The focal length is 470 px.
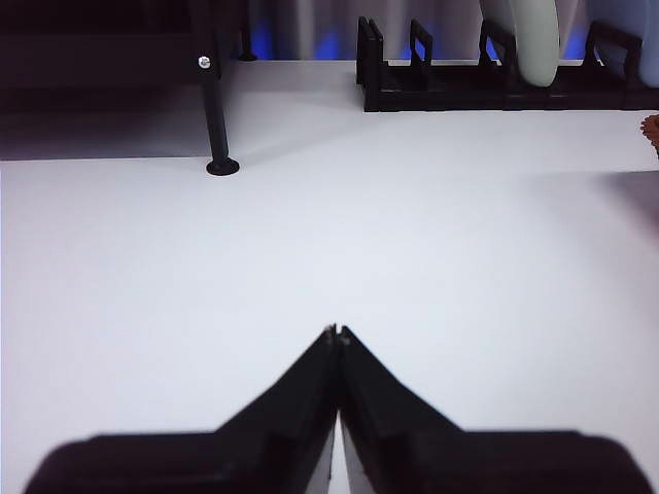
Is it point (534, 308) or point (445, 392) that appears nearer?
point (445, 392)

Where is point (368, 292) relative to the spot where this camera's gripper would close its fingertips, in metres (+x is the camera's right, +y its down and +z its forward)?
(0.020, 0.002, 0.163)

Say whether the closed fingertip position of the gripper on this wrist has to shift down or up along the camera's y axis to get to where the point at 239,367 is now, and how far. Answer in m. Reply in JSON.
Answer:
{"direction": "down", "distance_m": 0.037}

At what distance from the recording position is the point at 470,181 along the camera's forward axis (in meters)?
0.41

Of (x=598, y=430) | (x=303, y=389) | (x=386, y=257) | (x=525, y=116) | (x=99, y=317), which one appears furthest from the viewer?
(x=525, y=116)

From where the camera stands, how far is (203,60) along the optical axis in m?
0.35

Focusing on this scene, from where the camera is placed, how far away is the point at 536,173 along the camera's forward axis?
424 mm

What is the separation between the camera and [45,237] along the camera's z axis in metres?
0.34

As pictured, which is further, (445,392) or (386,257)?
(386,257)

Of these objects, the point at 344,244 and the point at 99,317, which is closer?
the point at 99,317

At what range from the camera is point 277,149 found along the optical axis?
459 millimetres

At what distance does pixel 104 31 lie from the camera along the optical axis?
0.34 metres

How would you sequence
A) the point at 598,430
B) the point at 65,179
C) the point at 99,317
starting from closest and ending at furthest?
1. the point at 598,430
2. the point at 99,317
3. the point at 65,179

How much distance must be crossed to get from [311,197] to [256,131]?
14.9 centimetres

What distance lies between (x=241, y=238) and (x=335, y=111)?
260mm

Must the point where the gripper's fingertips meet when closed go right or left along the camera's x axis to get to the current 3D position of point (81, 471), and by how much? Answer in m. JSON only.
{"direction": "left", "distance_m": 0.028}

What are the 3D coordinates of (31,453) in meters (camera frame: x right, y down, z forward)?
(-0.137, 0.092, 0.209)

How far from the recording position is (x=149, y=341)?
0.26 meters

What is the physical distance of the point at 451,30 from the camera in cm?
71.5

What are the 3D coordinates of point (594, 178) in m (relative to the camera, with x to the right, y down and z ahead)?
(0.229, -0.062, 0.418)

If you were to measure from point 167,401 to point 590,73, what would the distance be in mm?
635

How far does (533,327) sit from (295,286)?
5.72 inches

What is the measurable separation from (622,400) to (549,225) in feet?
0.51

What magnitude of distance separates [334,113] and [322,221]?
22.2cm

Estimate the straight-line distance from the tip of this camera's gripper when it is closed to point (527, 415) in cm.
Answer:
14.2

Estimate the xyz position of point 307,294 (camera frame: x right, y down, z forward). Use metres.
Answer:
(-0.019, 0.030, 0.293)

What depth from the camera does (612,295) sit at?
0.29 meters
